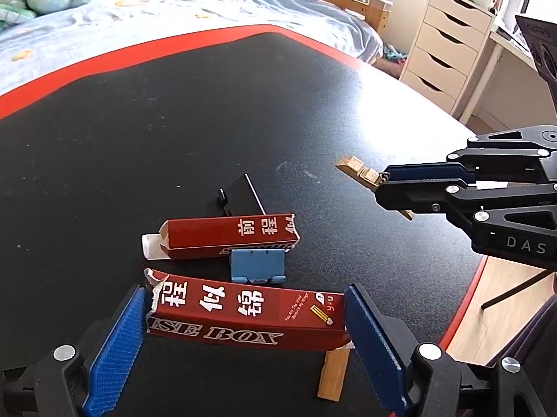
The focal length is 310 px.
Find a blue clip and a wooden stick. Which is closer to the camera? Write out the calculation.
Blue clip: pixel (250, 265), depth: about 17.5 cm
Wooden stick: pixel (333, 372), depth: about 14.4 cm
Compare the depths: 14.4 < 17.5
Closer: wooden stick
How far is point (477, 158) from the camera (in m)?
0.15
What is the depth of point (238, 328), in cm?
10.9
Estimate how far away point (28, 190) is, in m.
0.20
